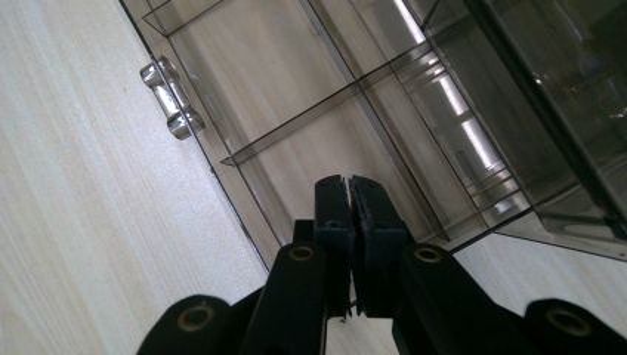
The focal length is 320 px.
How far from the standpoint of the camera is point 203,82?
154 millimetres

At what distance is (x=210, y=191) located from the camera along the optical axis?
0.498 ft

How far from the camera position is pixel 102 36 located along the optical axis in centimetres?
15.8

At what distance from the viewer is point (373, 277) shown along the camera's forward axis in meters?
0.07

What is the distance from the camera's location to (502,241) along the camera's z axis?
5.66 inches

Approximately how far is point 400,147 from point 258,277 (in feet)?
0.29

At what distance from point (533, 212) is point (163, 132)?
0.16 m

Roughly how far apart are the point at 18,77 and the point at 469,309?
0.22 meters

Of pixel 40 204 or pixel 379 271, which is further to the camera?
pixel 40 204

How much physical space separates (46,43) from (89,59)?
0.02 metres

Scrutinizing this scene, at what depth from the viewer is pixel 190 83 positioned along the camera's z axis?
0.504 feet

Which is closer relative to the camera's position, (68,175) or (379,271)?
(379,271)

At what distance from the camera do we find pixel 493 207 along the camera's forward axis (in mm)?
144

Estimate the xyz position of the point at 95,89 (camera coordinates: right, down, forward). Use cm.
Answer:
(-10.7, -4.3, 15.7)

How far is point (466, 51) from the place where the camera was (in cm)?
9.6

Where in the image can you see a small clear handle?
[170, 99]

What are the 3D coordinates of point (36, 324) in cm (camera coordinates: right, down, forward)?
(-13.4, 7.1, 15.5)
